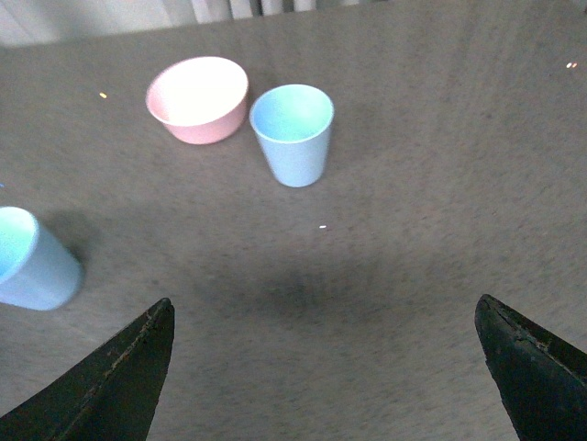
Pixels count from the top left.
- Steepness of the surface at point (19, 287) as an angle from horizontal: 84 deg
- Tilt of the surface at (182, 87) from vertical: 30 deg
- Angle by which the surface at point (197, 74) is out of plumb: 26 deg
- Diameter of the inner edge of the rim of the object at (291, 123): 7.4cm
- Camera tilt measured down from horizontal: 57 deg
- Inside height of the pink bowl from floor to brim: 4.4cm
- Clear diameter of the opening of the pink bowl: 11.6cm
